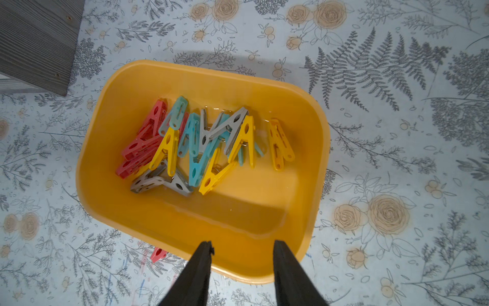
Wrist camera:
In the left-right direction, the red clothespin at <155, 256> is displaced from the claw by 0.108 m to the left.
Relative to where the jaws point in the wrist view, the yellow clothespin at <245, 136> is 0.014 m up.
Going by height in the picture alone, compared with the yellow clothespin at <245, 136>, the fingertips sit lower.
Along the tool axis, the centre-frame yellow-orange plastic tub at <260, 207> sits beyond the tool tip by 0.097 m.
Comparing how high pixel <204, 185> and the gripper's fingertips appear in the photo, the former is higher.
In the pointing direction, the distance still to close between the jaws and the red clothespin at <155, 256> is 0.073 m.
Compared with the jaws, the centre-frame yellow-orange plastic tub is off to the right.
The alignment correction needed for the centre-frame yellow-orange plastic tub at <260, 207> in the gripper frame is 0.021 m to the right and 0.061 m down.
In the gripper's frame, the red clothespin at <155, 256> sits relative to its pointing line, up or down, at 0.114 m down.
